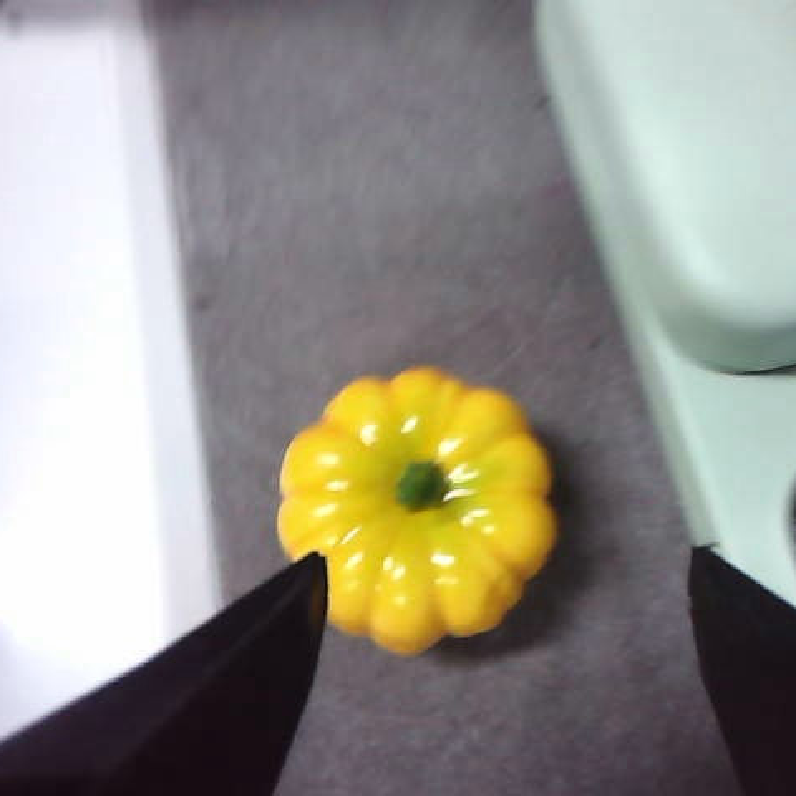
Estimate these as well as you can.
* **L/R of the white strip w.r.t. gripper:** left
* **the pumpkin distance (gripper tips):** 8.1 cm
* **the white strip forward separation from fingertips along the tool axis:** 14.4 cm
